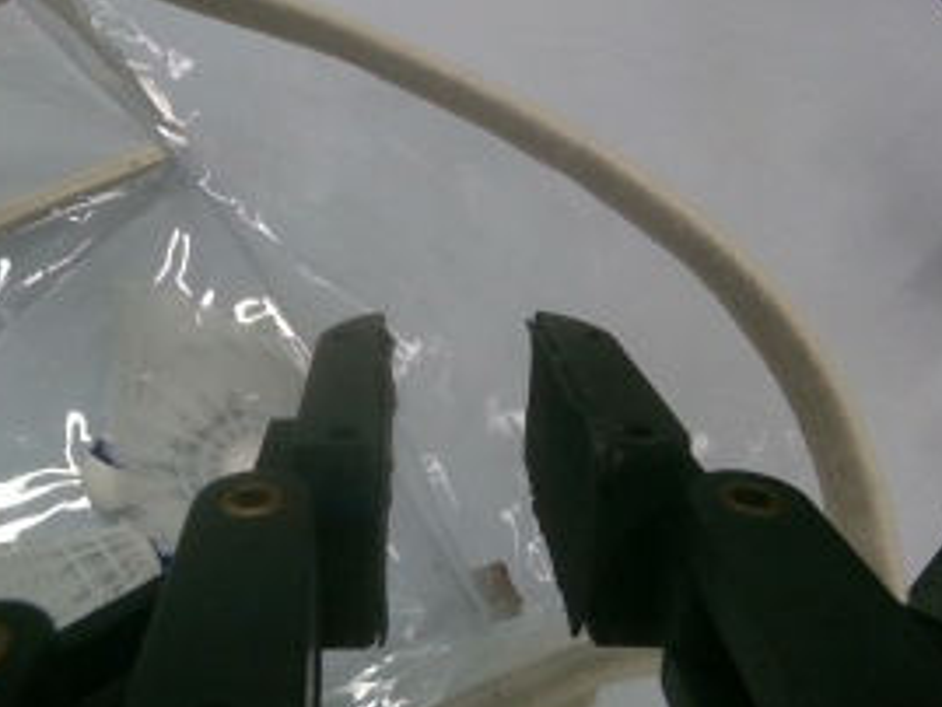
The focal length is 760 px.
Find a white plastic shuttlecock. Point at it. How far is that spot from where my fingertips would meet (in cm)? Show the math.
Where the fingertips would meet: at (450, 383), depth ≈ 11.4 cm
White plastic shuttlecock: at (208, 376), depth ≈ 30.0 cm
Ahead = object depth − fingertip depth = 30.0 − 11.4 = 18.6 cm
Right of the fingertips ≈ -8.0 cm
Down from the fingertips ≈ 0.9 cm
Straight-line distance = √(ahead² + right² + down²) = √(18.6² + (-8.0)² + 0.9²) = 20.3 cm
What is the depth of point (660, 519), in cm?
7.6
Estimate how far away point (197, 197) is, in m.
0.326
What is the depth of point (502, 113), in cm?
12.3
